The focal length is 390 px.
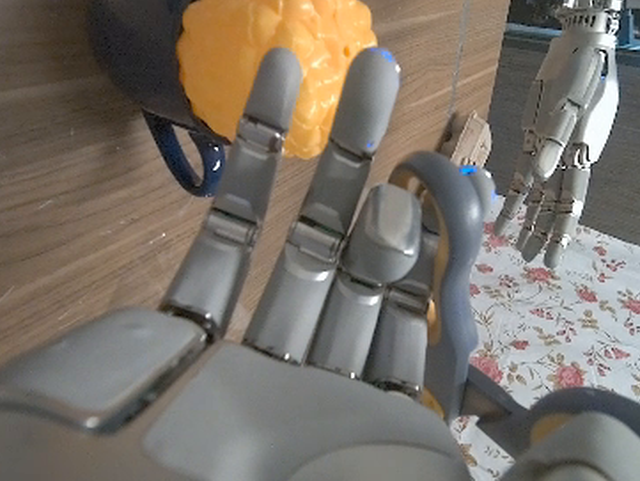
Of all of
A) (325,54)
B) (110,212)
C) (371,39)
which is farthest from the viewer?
(110,212)

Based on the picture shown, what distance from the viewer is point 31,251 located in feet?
0.935

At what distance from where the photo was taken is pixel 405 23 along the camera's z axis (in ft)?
1.769

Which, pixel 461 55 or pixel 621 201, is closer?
pixel 461 55

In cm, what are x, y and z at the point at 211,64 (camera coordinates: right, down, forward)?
(-4.7, -7.2, 19.1)

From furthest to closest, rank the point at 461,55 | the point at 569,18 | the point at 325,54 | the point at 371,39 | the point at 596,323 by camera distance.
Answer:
the point at 596,323, the point at 461,55, the point at 569,18, the point at 371,39, the point at 325,54

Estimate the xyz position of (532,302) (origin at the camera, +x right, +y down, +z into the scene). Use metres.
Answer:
(0.574, 0.154, 0.988)

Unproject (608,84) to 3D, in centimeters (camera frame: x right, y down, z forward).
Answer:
(26.1, -13.0, 33.6)

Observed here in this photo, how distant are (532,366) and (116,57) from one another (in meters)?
0.901

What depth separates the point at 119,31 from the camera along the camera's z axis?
25.0 centimetres

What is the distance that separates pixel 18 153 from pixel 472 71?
0.743 m

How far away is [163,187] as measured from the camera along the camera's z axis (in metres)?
0.342

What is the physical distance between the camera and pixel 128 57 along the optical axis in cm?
25.0

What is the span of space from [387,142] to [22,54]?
0.437 m

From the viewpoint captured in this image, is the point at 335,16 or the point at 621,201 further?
the point at 621,201

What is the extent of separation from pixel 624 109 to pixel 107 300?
208.6cm

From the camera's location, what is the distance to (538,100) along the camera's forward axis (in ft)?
1.299

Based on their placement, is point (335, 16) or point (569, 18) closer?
point (335, 16)

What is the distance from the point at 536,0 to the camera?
35.8cm

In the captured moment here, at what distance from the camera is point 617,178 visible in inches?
68.39

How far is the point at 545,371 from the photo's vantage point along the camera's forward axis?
2.654 feet

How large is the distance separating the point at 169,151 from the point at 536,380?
83.5 centimetres

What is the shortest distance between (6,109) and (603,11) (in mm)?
455
